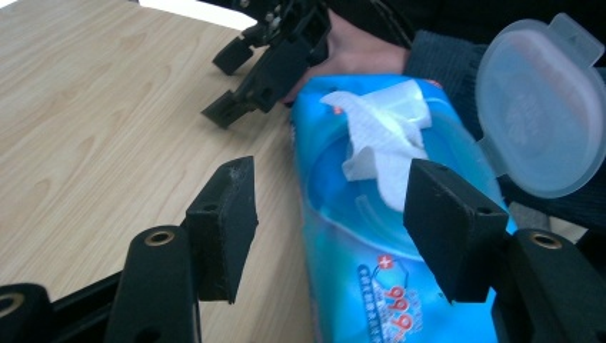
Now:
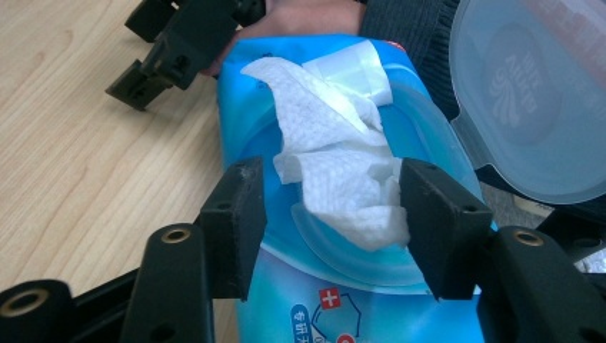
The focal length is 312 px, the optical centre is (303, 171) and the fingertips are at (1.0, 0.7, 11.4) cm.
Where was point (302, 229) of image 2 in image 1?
[364, 214]
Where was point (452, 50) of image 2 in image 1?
[478, 89]
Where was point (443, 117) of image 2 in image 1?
[472, 139]
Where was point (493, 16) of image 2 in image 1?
[507, 66]
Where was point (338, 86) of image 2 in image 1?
[390, 113]
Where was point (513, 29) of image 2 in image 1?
[521, 76]
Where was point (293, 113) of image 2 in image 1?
[360, 131]
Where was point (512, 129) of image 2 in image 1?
[522, 146]
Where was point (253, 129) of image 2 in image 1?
[325, 142]
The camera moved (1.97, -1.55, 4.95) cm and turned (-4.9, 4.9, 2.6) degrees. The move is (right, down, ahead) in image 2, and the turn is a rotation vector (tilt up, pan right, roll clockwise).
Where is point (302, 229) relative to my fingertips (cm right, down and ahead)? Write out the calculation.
Match in image 1: (364, 214)
Lens distortion: small
With the camera's turn undone = (364, 214) rotated by (4.9, -4.9, -2.6) degrees = (338, 185)
Parallax in y = 185 − 229 = -44 px
Pixels from centre = 185 − 171 = 14 px
Depth = (focal length × move down − pixels from centre × move ahead) ÷ parallax = (312 × (-1.55) − 14 × 4.95) ÷ (-44) = (-483.6 − 69.3) ÷ (-44) = -552.9 ÷ (-44) = 12.6 cm
Right of the camera = (x − centre x) × depth ÷ focal length = (302 − 303) × 12.6 ÷ 312 = 0.0 cm
Down from the camera = (y − centre y) × depth ÷ focal length = (229 − 171) × 12.6 ÷ 312 = 2.3 cm
Offset = (right, down, depth) − fingertips = (0.0, 2.3, 12.6) − (1.0, 0.7, 11.4) = (-1.0, 1.6, 1.2) cm
Between the fingers? no
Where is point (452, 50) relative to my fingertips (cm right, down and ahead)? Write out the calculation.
Match in image 1: (478, 89)
Lens distortion: small
With the camera's turn undone = (478, 89) rotated by (4.9, -4.9, -2.6) degrees = (444, 57)
Parallax in x = 444 − 452 = -8 px, too small to triangulate
Depth ≈ 13.4 cm
Right of the camera = (x − centre x) × depth ÷ focal length = (452 − 303) × 13.4 ÷ 312 = 6.4 cm
Down from the camera = (y − centre y) × depth ÷ focal length = (50 − 171) × 13.4 ÷ 312 = -5.2 cm
Offset = (right, down, depth) − fingertips = (6.4, -5.2, 13.4) − (1.0, 0.7, 11.4) = (5.4, -5.9, 2.0) cm
Between the fingers? no
